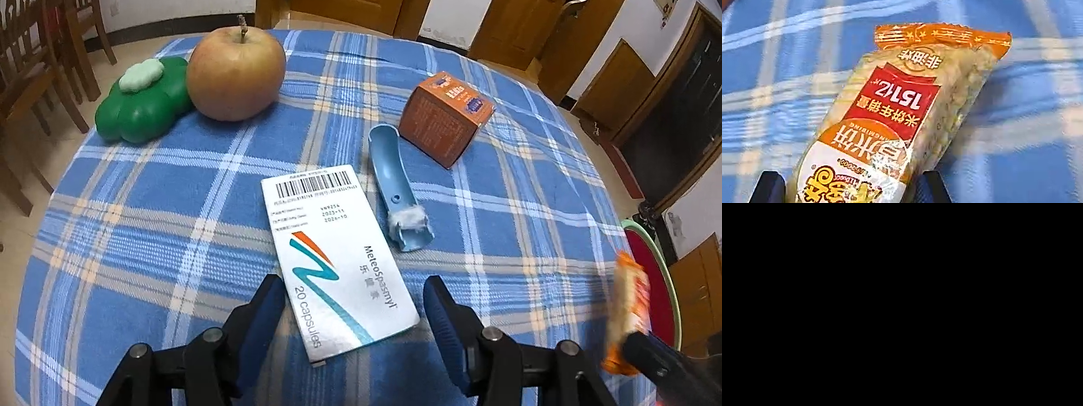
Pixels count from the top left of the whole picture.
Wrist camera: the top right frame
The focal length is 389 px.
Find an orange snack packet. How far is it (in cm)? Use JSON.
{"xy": [894, 143], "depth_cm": 11.6}
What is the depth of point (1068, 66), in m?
0.153
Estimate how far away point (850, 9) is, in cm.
21.8
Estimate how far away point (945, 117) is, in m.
0.122
